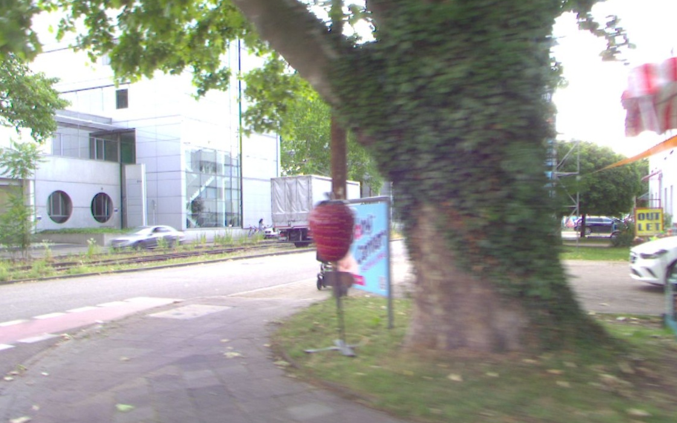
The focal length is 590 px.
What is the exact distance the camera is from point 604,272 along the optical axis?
51.2 ft

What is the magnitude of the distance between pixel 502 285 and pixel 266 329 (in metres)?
3.65

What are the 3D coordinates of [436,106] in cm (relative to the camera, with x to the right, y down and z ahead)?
(76, -78, 465)

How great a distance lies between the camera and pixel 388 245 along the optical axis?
7148 mm

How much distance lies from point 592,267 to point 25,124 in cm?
2588

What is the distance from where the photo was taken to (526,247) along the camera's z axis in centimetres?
476

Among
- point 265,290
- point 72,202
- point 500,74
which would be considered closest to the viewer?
point 500,74

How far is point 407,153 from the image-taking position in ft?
16.1

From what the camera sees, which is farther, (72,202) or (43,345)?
(72,202)

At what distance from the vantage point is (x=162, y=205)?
4762 centimetres

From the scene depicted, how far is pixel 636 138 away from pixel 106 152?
157ft

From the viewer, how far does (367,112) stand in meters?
4.93

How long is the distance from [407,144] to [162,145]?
1787 inches

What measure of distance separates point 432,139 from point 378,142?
0.53m

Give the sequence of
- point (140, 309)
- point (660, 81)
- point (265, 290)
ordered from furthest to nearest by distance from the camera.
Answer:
point (265, 290) → point (140, 309) → point (660, 81)

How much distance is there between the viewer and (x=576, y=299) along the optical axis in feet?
16.7

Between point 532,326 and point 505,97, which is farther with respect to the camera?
point 532,326

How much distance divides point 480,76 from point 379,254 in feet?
11.5

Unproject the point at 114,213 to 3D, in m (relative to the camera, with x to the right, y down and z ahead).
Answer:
(-18.79, 0.13, 49.38)

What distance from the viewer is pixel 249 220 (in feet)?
183

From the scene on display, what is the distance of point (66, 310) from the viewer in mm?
10001

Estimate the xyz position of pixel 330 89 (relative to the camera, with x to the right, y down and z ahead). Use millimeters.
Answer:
(-67, -986, 5004)

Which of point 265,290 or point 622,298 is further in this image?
point 265,290
